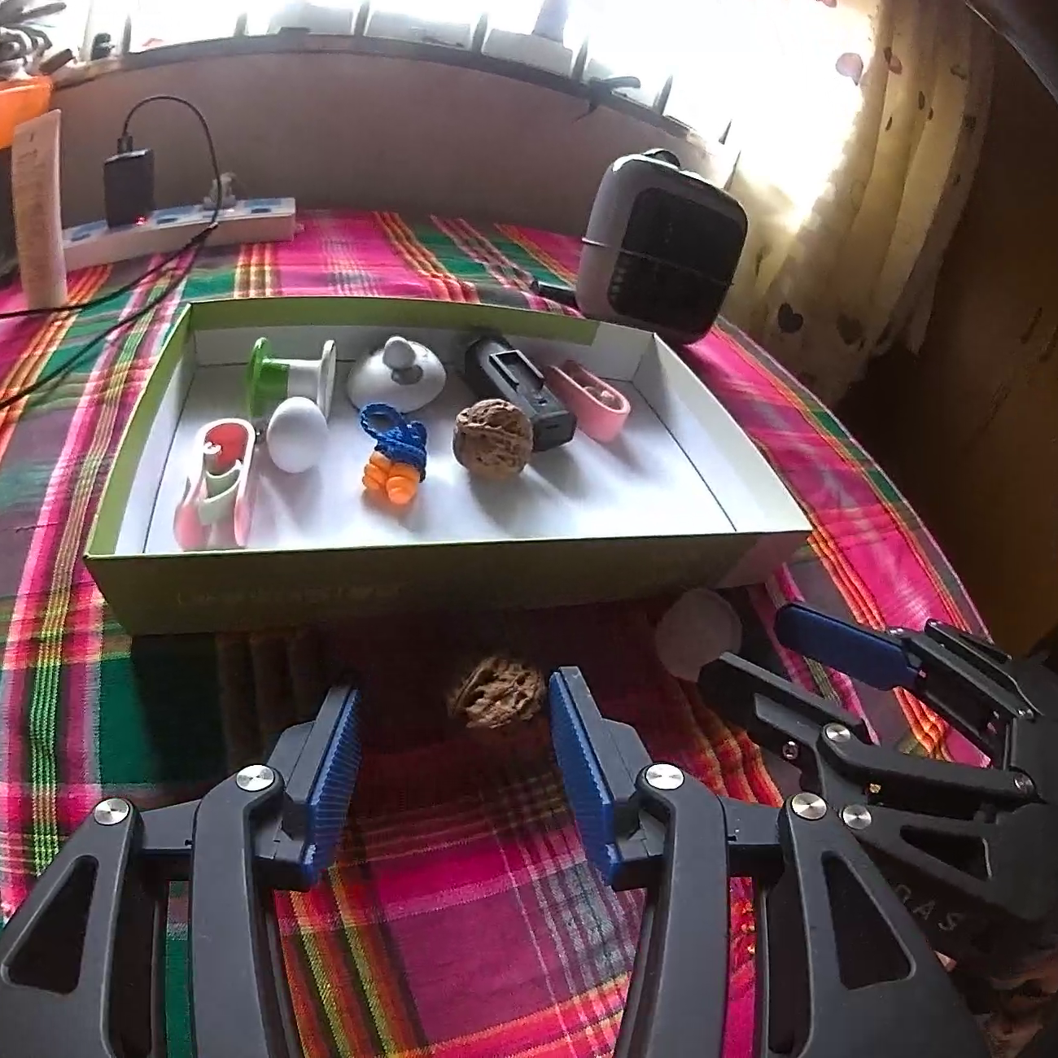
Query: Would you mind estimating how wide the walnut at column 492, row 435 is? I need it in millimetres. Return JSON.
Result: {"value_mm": 29}
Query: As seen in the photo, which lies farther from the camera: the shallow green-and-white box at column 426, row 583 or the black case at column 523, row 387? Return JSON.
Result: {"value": "black case"}
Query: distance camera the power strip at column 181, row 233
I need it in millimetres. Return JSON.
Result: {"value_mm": 298}
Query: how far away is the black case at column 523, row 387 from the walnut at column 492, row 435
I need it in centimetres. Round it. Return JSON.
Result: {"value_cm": 5}
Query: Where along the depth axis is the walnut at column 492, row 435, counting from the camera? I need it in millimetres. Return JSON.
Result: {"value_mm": 170}
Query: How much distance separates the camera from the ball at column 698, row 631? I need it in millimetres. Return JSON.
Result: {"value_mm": 147}
